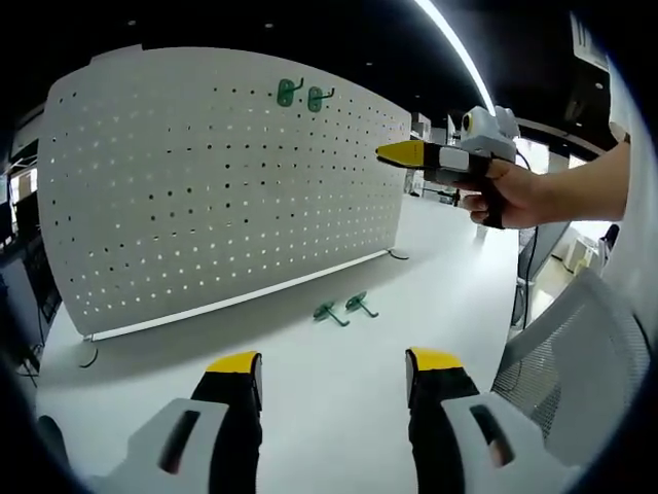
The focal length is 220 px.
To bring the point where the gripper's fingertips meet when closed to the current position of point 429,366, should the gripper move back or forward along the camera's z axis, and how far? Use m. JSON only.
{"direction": "back", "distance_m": 0.044}

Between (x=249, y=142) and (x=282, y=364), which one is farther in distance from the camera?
(x=249, y=142)

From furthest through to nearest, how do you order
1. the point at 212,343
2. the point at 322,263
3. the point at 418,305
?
the point at 322,263 → the point at 418,305 → the point at 212,343

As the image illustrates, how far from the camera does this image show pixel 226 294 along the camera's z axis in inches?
11.87

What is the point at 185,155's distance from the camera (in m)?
0.197

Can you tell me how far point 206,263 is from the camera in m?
0.265

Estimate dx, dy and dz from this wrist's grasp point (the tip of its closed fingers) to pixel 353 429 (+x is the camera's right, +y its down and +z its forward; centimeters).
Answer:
(2.3, 11.7, 2.9)

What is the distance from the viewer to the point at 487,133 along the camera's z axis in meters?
0.177

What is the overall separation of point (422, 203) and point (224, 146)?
1611mm

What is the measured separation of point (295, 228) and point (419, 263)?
333 mm

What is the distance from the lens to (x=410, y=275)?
0.458m

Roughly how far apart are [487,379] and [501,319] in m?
0.170

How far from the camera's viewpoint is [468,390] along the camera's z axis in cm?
6.0

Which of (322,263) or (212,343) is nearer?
(212,343)

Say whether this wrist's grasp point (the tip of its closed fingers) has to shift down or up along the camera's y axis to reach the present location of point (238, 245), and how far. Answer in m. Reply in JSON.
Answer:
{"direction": "up", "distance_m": 0.059}

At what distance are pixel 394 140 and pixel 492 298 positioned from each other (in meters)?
0.417

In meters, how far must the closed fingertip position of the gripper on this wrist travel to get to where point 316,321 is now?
0.184

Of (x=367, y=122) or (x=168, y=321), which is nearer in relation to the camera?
(x=168, y=321)

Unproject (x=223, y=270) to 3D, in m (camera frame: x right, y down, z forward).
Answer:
(-0.155, 0.027, 0.286)

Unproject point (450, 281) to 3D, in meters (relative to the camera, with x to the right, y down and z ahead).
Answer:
(0.271, 0.068, 0.439)

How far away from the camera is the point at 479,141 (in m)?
0.190

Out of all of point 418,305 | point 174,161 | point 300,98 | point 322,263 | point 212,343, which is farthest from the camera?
point 322,263

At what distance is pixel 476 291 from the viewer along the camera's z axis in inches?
15.75

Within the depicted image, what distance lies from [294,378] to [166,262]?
21.4 centimetres

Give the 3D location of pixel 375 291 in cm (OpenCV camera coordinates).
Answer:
(8.1, 7.3, 38.7)

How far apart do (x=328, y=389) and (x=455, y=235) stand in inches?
33.48

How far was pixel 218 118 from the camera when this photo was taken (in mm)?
204
